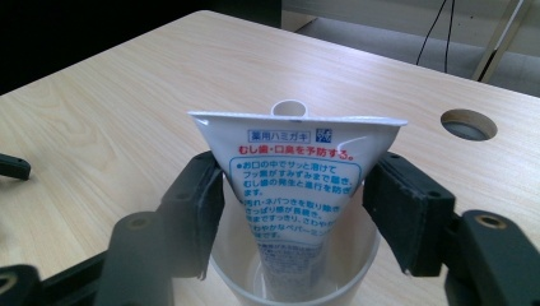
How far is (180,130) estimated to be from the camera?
0.321m

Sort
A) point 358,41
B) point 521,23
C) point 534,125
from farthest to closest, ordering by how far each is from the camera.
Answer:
point 358,41 → point 521,23 → point 534,125

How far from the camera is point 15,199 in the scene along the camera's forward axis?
276 mm

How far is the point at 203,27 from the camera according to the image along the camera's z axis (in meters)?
0.535

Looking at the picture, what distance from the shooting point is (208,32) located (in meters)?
0.516

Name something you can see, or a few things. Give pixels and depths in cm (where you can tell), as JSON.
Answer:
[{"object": "white toothpaste tube", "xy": [299, 191], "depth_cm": 7.7}, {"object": "white cup", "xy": [293, 281]}]

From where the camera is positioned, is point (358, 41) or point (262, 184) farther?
point (358, 41)

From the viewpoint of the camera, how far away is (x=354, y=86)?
347 mm

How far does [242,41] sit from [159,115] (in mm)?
210

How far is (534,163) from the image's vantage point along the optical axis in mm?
240

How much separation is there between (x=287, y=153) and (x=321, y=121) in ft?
0.040

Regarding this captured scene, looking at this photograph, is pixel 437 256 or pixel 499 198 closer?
pixel 437 256

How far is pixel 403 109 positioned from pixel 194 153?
0.234 m

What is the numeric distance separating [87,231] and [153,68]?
0.286 metres

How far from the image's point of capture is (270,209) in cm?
8.0

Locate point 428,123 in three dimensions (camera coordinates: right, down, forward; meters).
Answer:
(0.166, -0.031, 0.287)

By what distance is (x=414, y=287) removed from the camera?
181 millimetres

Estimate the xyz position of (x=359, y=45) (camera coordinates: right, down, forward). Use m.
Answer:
(0.488, -0.580, 1.492)
